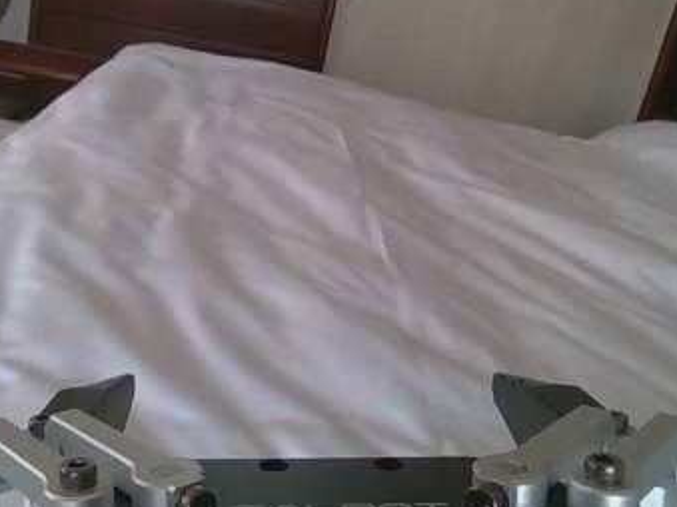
* **depth of the spot at pixel (x=294, y=184):** 88.6 centimetres
* **depth excess of the spot at pixel (x=208, y=176) over the spot at pixel (x=466, y=314):** 20.5 centimetres
* **the spot at pixel (x=560, y=62) z distance from camera:** 367.4 centimetres
* **3D dist the spot at pixel (x=296, y=320) to the spot at pixel (x=208, y=176):** 34.1 centimetres
* **the spot at pixel (x=494, y=140) distance to camera:** 139.7 centimetres
* **distance from camera to the spot at pixel (x=296, y=320):** 57.9 centimetres
